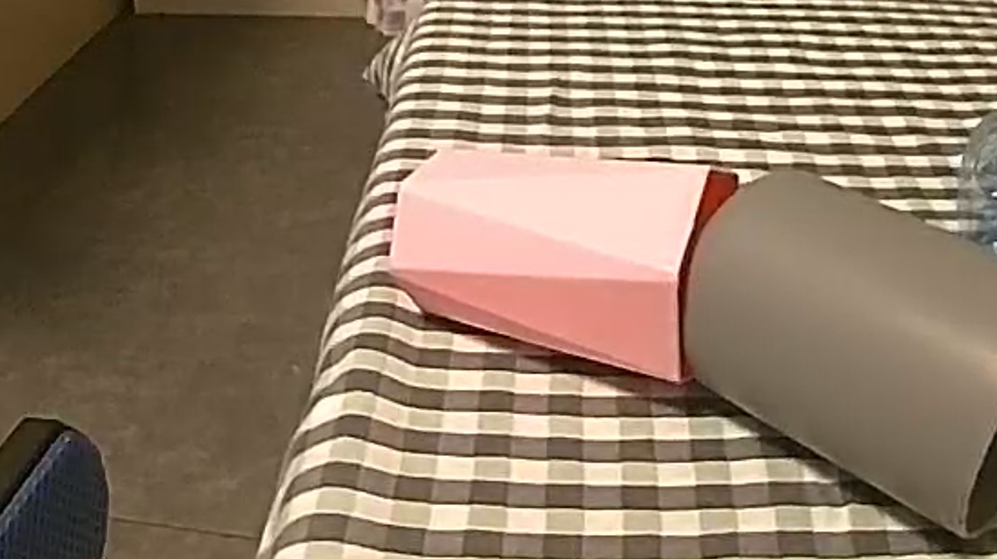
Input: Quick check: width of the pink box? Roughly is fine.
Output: 6 cm
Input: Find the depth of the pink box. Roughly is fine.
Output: 32 cm
